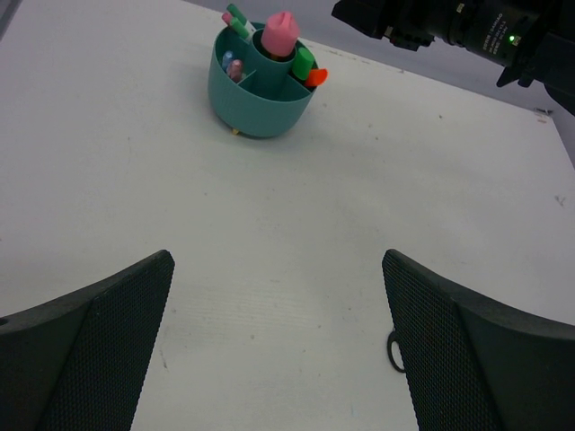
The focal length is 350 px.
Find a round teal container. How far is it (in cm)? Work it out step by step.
Location: (262, 107)
Opposite edges: (213, 48), (299, 118)
Span in pixels = sqrt((299 - 213)^2 + (118 - 48)^2) = 111 px
Actual span ≈ 14.3 cm
Depth = focal length * actual span / span in pixels = 350 * 14.3 / 111 = 45.1 cm
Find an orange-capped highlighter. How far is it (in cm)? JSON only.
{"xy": [318, 75], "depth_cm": 46.4}
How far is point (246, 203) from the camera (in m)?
0.475
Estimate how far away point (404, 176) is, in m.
0.600
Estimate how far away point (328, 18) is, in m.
0.667
